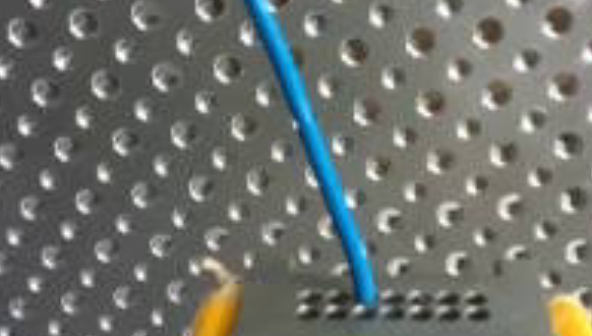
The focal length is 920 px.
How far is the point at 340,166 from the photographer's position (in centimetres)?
29.6

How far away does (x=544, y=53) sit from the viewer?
26.7 cm

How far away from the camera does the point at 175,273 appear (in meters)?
0.328

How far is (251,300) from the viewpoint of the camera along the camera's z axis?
0.407 ft

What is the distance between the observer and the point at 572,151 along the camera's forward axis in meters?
0.281

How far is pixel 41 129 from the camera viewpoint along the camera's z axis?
0.308 meters

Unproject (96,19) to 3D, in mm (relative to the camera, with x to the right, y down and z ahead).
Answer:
(-60, -45, 288)

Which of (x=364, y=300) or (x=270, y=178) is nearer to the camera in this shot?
(x=364, y=300)

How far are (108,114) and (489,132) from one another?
0.121 metres

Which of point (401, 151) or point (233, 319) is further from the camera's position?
point (401, 151)

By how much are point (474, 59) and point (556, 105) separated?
29 mm

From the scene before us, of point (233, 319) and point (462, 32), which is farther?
point (462, 32)

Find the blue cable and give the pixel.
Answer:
(267, 44)

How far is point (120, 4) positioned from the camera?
28.3cm

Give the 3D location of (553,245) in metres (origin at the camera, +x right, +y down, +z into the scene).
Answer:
(0.085, 0.026, 0.297)

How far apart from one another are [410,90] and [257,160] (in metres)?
0.056

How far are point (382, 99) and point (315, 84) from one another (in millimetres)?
21

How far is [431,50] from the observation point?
10.74 inches
